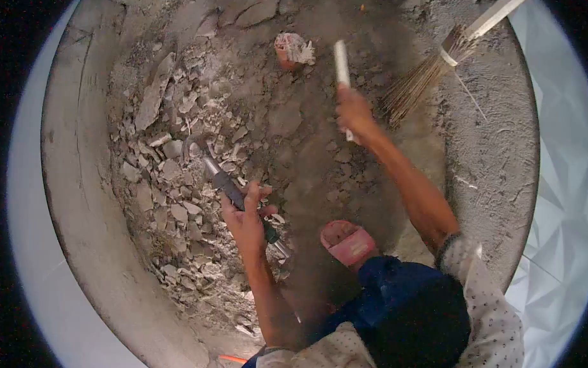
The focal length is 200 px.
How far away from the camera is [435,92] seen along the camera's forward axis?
404mm

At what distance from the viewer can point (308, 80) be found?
0.419 metres

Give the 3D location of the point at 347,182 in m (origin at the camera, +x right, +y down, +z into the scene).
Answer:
(0.127, -0.005, 0.459)

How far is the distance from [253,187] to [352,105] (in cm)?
24.0

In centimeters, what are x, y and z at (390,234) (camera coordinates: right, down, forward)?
(26.4, 14.0, 48.6)

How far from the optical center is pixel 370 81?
41.1cm

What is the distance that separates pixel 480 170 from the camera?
30.5 centimetres

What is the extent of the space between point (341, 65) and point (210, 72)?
1.046ft

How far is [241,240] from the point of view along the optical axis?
30.4cm

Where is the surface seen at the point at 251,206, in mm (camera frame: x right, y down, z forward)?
(-71, 36, 320)

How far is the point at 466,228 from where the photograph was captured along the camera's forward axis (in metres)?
0.375

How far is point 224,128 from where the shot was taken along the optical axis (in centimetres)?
43.7

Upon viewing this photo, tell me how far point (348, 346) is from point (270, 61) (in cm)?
57.5

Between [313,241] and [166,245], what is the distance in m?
0.454

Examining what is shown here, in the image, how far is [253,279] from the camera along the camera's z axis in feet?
1.016

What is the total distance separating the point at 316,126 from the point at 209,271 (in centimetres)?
49.7

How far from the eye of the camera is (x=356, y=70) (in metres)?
0.404
